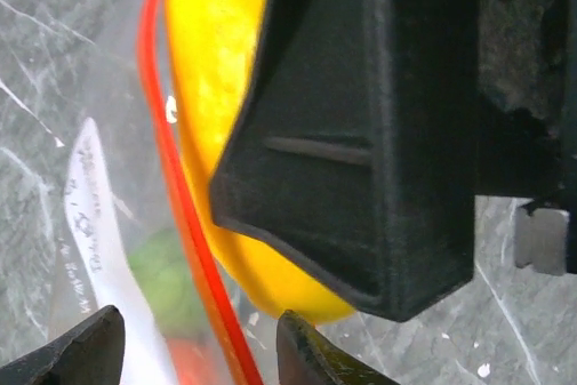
What's the remaining forward stroke to the yellow fruit located at column 214, row 9?
=> Approximately 52 millimetres.
